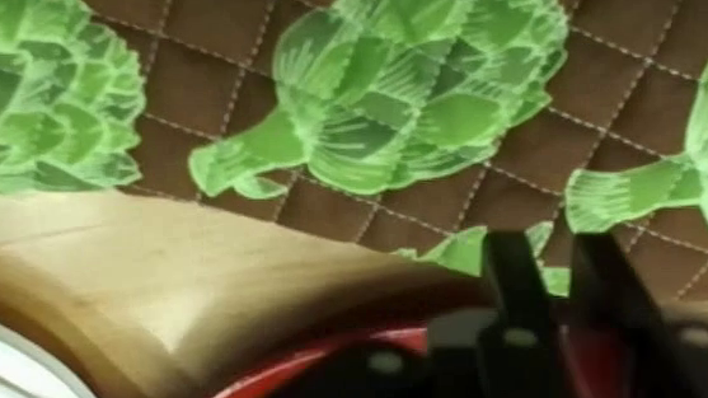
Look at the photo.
Question: Quick one: depth of the oven mitt at (207,24)?
[A] 0.211 m
[B] 0.098 m
Answer: [A]

Question: So how far away from us is the surface at (90,76) in this picture?
[A] 0.127 m
[B] 0.221 m
Answer: [B]

Question: The oven mitt at (207,24) from the surface at (10,112), distance?
[A] 0.028 m
[B] 0.007 m
[C] 0.057 m
[D] 0.014 m
Answer: [C]

Question: Estimate depth: the surface at (381,256).
[A] 0.589 m
[B] 0.289 m
[C] 1.199 m
[D] 0.142 m
Answer: [B]

Question: does the surface at (12,377) sit closer to the lens than the surface at (18,155) does
[A] No
[B] Yes
Answer: [A]

Question: How far off is the surface at (10,112) from whoever took this picture?
[A] 0.479 m
[B] 0.111 m
[C] 0.996 m
[D] 0.231 m
Answer: [D]

